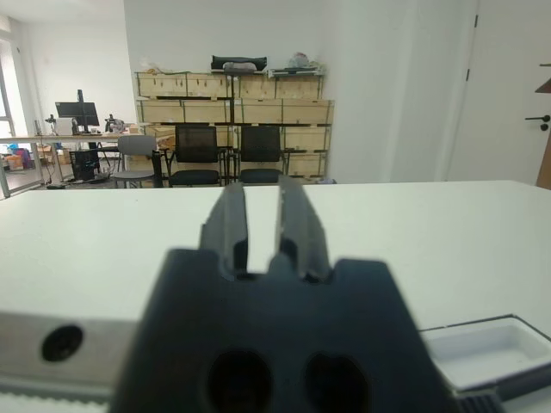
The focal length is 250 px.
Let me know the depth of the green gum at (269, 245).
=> Not in view.
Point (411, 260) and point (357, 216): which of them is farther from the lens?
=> Point (357, 216).
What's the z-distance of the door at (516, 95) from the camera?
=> Approx. 6.2 feet.
